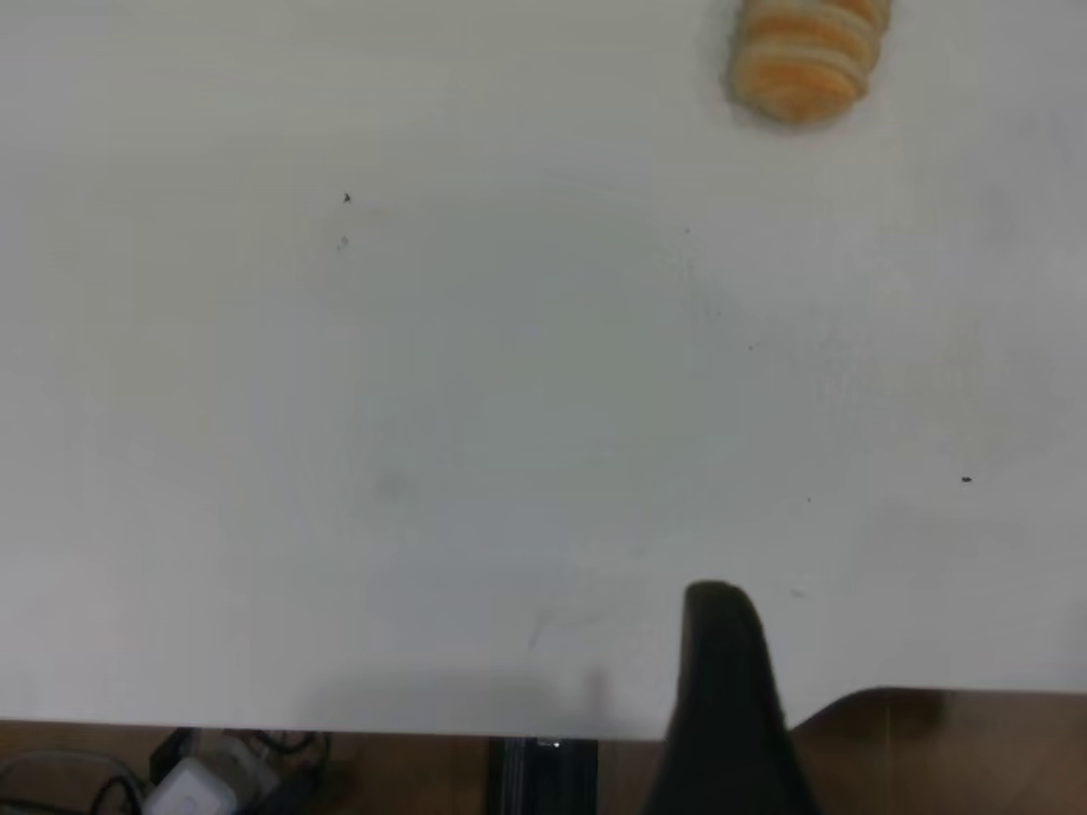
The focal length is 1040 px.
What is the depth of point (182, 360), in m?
0.452
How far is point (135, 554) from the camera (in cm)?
43.3
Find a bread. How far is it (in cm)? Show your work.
Pixel: (807, 53)
Opposite edges: (727, 63), (877, 63)
Apparent size = 877 - 727 = 150 px
True size ~ 6.6 cm
Distance from the camera = focal length * true size / apparent size = 1040 * 6.6 / 150 = 45.8 cm
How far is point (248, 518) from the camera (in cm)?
43.8
